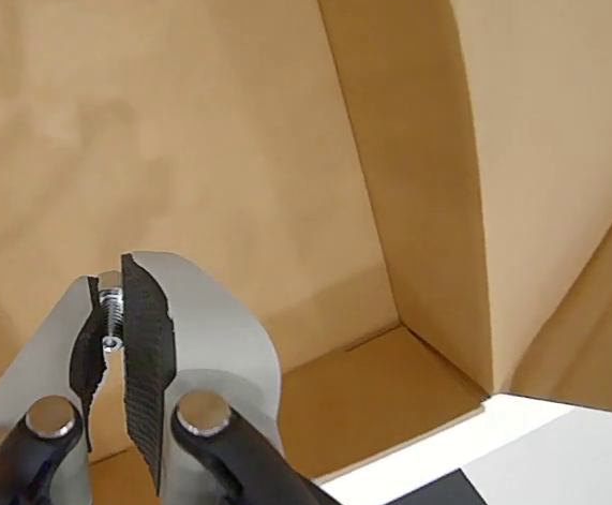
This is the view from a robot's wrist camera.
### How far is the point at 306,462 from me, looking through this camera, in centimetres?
The camera is 24.2 centimetres from the point at 306,462.

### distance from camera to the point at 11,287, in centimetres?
Around 20.4 centimetres.

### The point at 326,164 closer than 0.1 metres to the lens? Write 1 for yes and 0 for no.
0

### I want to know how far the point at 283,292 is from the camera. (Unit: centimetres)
Somewhere near 26.0 centimetres.

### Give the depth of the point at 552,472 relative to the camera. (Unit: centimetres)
Maybe 200.3 centimetres.

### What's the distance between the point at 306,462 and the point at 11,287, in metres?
Somewhere around 0.158 metres.

